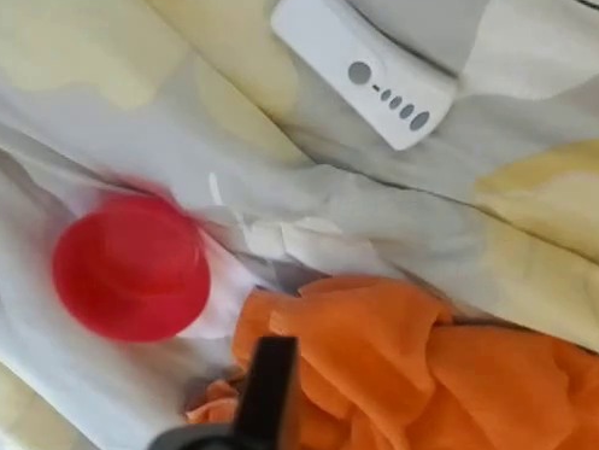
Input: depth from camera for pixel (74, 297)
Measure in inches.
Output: 27.4 inches.
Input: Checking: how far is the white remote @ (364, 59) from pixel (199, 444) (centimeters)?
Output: 48.2 centimeters.
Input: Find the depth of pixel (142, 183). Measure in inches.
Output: 26.1 inches.
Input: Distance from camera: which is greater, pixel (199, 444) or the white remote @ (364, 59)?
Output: The white remote @ (364, 59).
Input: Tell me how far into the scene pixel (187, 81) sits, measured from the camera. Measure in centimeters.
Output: 59.3 centimeters.
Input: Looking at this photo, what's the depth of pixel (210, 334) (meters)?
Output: 0.739 meters.
